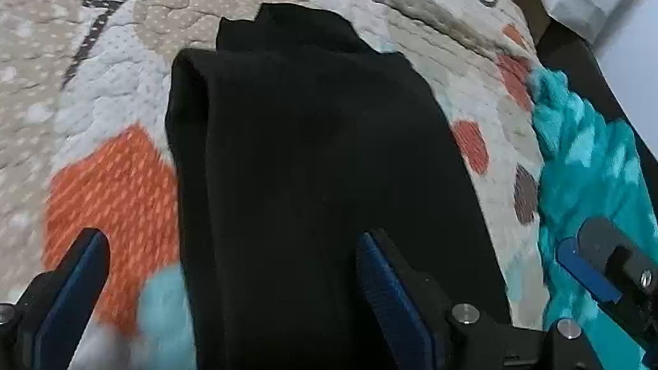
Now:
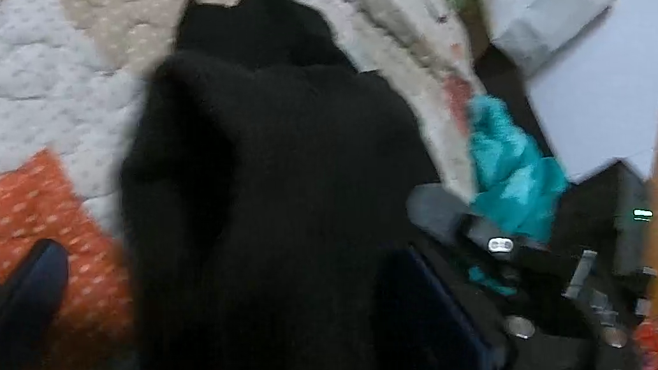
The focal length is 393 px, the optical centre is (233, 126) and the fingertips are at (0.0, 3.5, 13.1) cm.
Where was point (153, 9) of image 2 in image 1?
[202, 30]
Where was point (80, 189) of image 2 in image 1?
[159, 145]
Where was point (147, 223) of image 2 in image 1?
[185, 170]
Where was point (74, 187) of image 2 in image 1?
[156, 144]
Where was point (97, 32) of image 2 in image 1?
[163, 50]
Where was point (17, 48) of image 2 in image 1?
[112, 66]
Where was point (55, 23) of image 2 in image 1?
[135, 48]
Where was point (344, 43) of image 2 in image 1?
[373, 36]
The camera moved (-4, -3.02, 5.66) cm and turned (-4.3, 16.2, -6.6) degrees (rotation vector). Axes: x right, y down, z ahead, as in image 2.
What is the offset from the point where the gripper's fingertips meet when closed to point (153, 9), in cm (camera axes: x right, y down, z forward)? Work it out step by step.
In image 1: (202, 30)
Lens distortion: small
Without the rotation = (202, 30) rotated by (4.3, -16.2, 6.6) degrees = (97, -19)
Disparity in x = 97 − 153 = -56 px
Pixels from centre = 97 − 233 = -136 px
Depth = (focal length × move right − pixels from centre × move ahead) / disparity = (393 × (-4) − (-136) × 5.66) / (-56) = (-1572 − (-769.76)) / (-56) = -802.24 / (-56) = 14.3 cm
Right of the camera ≈ -3.0 cm
Down from the camera ≈ -4.5 cm
Offset = (right, down, depth) − fingertips = (-3.0, -4.5, 14.3) − (0.0, 3.5, 13.1) = (-3.0, -8.0, 1.2) cm
Between the fingers? no
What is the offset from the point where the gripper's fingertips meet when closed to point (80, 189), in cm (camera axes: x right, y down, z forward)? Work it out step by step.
In image 1: (159, 145)
Lens distortion: small
Without the rotation = (159, 145) rotated by (4.3, -16.2, 6.6) degrees = (34, 99)
Disparity in y = 99 − 189 = -90 px
Pixels from centre = 99 − 126 = -27 px
Depth = (focal length × move down − pixels from centre × move ahead) / disparity = (393 × (-3.02) − (-27) × 5.66) / (-90) = (-1186.86 − (-152.82)) / (-90) = -1034.04 / (-90) = 11.5 cm
Right of the camera ≈ -4.8 cm
Down from the camera ≈ 2.0 cm
Offset = (right, down, depth) − fingertips = (-4.8, 2.0, 11.5) − (0.0, 3.5, 13.1) = (-4.8, -1.5, -1.6) cm
Between the fingers? maybe
